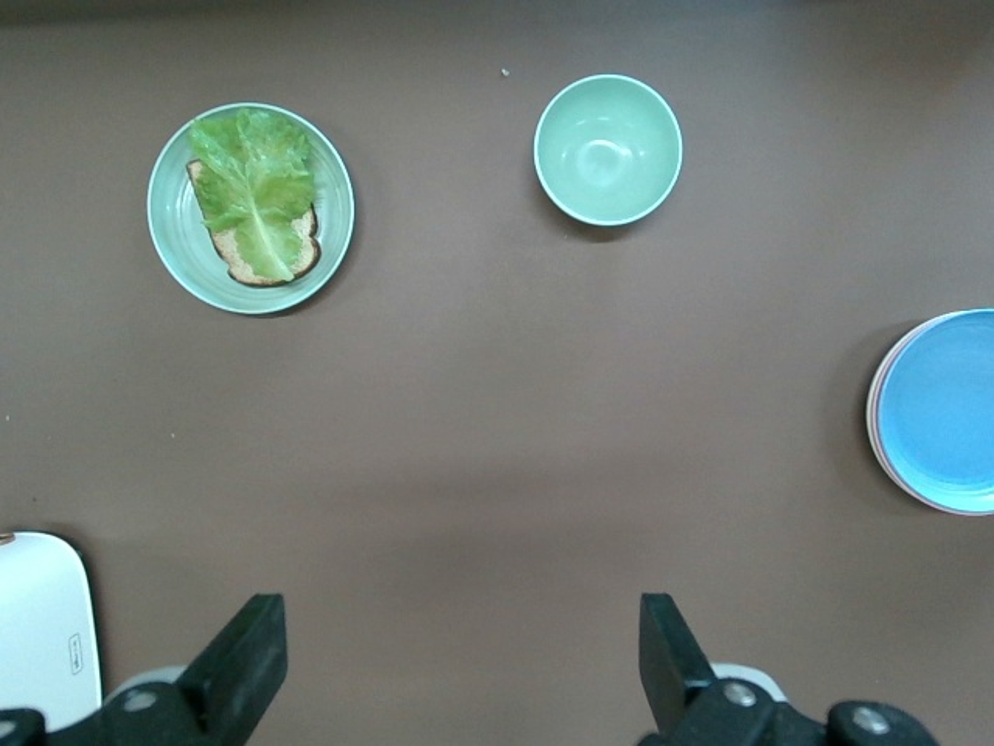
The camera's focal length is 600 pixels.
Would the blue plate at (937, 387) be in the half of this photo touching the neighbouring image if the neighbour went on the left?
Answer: No
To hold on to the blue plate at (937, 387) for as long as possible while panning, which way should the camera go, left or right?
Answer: Right
